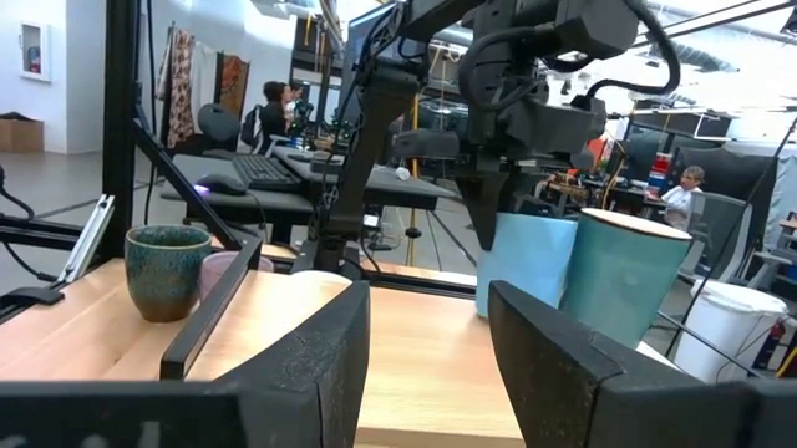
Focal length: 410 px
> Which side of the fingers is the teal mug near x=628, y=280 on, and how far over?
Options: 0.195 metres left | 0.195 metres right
0.195 metres right
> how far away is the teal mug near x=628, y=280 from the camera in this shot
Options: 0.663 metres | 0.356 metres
0.356 metres
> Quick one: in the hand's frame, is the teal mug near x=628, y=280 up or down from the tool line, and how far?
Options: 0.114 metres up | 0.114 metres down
0.114 metres down
